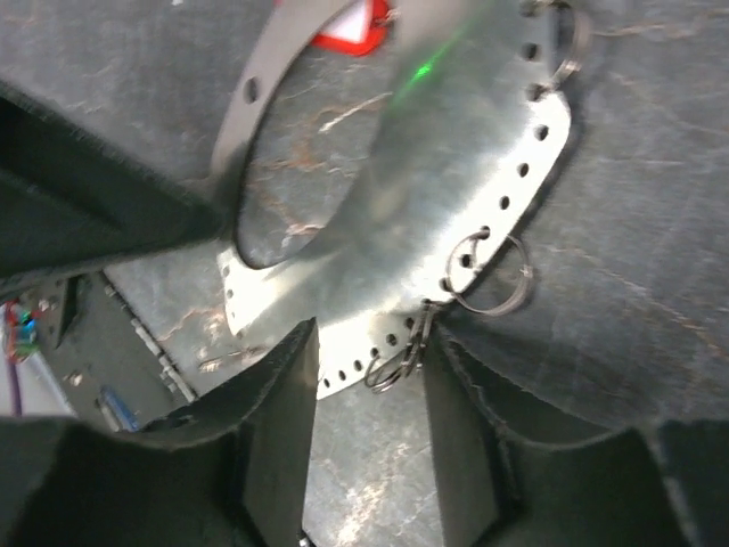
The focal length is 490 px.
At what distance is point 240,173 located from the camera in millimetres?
204

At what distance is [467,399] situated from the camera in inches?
3.38

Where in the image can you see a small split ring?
(409,357)

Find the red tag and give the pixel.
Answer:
(358,23)

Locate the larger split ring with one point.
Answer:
(489, 274)

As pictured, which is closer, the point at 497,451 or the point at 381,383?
the point at 497,451

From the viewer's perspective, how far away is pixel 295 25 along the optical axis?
175mm

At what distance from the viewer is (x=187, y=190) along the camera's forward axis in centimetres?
17.7

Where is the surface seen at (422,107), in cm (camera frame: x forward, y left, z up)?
(14.7, -1.7, 5.0)

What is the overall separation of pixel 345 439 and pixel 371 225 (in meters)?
0.081

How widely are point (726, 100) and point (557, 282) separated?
5.3 cm

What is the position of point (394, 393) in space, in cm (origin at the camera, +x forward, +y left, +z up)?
(16.6, -1.0, -4.1)

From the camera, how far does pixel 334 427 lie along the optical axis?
187mm

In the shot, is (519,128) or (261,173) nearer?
(519,128)

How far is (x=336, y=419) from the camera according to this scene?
0.608 ft

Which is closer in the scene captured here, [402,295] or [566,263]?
[566,263]

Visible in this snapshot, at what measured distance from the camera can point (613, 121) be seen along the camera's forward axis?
0.114 metres

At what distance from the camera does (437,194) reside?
146mm

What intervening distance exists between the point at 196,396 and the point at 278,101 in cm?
15.1

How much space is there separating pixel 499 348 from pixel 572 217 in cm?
4.2
